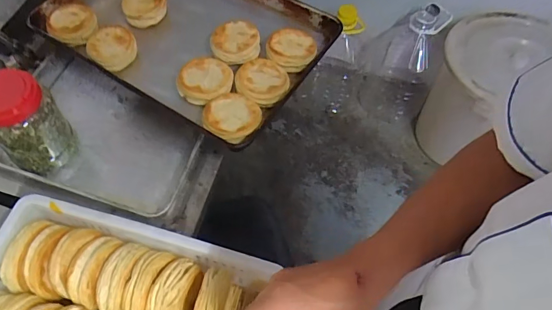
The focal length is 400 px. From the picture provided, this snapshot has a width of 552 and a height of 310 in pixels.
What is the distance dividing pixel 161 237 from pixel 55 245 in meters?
0.153

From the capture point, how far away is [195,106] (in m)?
0.793

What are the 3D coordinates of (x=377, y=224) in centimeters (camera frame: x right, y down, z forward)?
(39.1, 27.7, 161.6)

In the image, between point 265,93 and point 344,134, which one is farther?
point 344,134

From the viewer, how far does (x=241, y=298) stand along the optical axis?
0.614 m

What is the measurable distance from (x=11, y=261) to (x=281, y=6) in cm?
75.9

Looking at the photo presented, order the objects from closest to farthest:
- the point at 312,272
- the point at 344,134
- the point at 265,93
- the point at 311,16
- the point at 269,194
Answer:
1. the point at 312,272
2. the point at 265,93
3. the point at 311,16
4. the point at 269,194
5. the point at 344,134

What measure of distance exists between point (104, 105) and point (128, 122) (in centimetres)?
8.0

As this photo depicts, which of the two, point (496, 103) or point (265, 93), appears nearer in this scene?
point (265, 93)

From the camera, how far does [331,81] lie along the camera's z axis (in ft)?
6.292

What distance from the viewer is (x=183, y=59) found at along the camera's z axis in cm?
90.5

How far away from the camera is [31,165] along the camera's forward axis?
719 mm

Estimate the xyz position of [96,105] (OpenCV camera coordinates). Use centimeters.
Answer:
(-40.3, -11.2, 84.6)

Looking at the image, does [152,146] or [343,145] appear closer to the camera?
[152,146]

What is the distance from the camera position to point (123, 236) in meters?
0.574

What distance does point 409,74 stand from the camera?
1.805 metres

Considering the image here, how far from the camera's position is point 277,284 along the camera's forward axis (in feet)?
1.256

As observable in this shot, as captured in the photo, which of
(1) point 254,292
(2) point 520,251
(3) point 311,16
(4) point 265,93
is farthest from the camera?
(3) point 311,16

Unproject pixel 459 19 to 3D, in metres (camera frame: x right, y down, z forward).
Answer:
(0.770, -0.577, 1.805)

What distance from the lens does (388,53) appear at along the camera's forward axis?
1.945 metres

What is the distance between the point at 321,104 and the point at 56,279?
150.7 centimetres

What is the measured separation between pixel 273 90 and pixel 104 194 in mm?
383

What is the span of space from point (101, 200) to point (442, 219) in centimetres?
55.1
